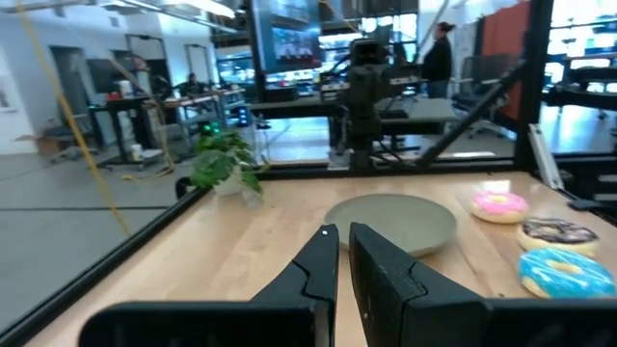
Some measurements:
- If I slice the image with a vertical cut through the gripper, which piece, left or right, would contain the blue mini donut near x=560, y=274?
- right
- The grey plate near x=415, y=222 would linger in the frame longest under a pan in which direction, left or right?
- right
